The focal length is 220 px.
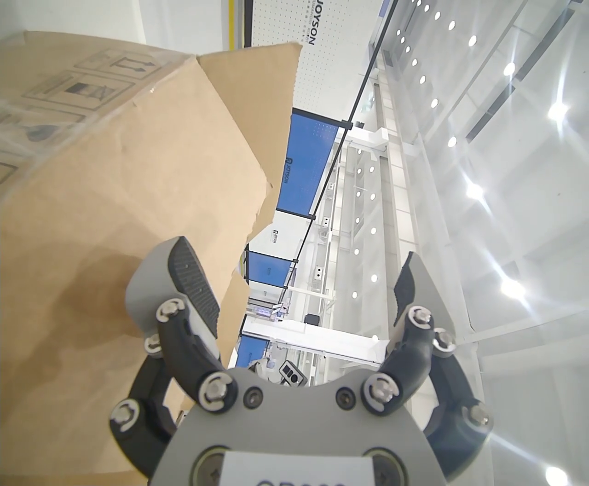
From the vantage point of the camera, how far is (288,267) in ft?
15.043

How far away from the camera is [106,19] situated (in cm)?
21.0

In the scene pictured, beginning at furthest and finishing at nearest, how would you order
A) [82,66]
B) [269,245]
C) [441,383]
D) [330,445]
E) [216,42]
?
[269,245]
[216,42]
[82,66]
[441,383]
[330,445]

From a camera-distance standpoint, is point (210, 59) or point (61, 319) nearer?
point (61, 319)

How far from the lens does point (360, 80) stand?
181.0 cm

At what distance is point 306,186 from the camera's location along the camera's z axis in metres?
2.821

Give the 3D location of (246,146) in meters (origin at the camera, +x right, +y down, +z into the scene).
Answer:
(-0.059, -0.106, 0.238)

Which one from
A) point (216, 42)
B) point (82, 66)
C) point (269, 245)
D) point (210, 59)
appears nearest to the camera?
point (82, 66)

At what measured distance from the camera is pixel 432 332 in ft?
0.251

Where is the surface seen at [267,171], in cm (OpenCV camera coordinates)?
(-4.8, -10.2, 31.3)

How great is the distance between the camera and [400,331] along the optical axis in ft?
0.263

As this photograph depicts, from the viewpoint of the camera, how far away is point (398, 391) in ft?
0.197

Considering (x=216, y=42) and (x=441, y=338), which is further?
(x=216, y=42)

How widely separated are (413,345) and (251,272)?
516.0cm

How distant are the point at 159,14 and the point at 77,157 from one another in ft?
4.792

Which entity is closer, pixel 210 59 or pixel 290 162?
pixel 210 59

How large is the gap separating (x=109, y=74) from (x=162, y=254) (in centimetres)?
11.1

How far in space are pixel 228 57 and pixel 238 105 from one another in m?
0.040

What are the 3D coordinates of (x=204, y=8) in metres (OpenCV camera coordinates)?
(-0.588, -1.412, 1.210)

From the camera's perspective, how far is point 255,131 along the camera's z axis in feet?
0.796

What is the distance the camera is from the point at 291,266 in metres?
4.531

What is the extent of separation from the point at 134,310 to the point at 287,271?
183.81 inches

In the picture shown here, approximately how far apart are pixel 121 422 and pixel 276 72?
27.3 cm
